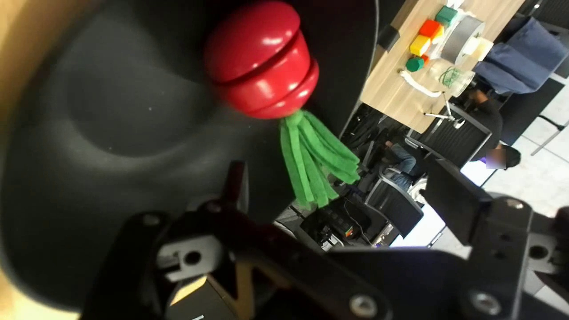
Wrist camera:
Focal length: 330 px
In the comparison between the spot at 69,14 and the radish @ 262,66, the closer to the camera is the spot at 69,14.
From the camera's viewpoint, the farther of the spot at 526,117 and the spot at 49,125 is the spot at 526,117.
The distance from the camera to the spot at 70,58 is 12.4 centimeters.
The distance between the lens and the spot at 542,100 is 306.4 centimeters.
